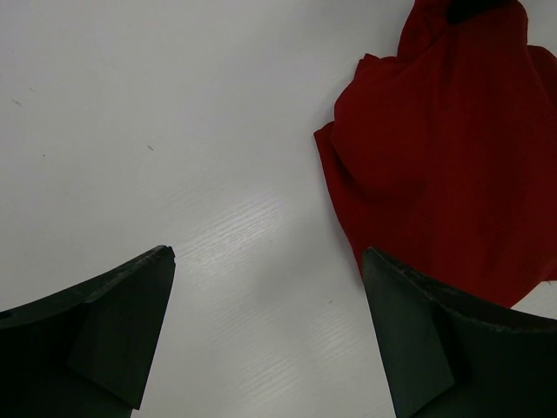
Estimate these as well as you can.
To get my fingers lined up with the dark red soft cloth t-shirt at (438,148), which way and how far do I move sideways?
143 millimeters to the right
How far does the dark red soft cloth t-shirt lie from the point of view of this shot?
294 millimeters
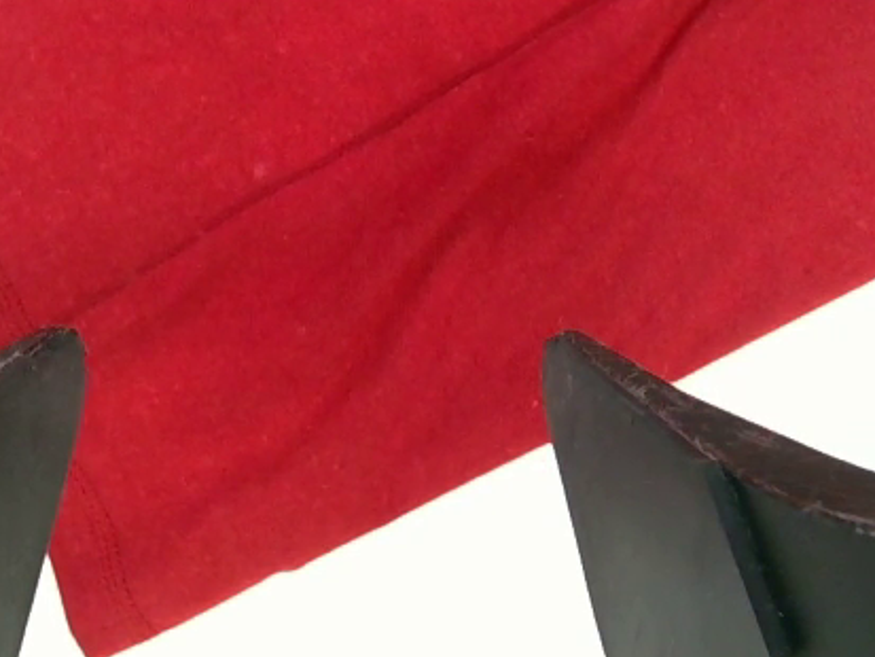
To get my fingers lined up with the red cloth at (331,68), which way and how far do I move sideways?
2 millimeters to the right
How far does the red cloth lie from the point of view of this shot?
258 millimeters
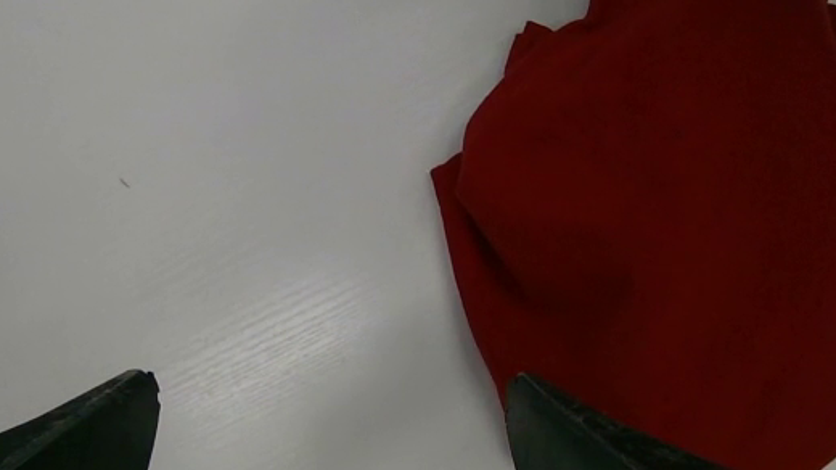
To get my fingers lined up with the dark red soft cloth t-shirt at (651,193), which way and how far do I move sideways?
146 millimeters to the right
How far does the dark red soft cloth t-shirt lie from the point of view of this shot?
293 millimeters
